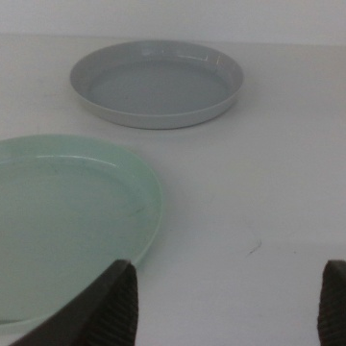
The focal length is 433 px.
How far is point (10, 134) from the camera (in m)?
0.404
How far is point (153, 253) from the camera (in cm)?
29.4
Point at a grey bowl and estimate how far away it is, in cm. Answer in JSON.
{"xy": [157, 82], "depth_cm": 50.6}
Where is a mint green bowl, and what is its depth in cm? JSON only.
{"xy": [15, 226], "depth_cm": 30.9}
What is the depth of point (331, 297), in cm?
10.8
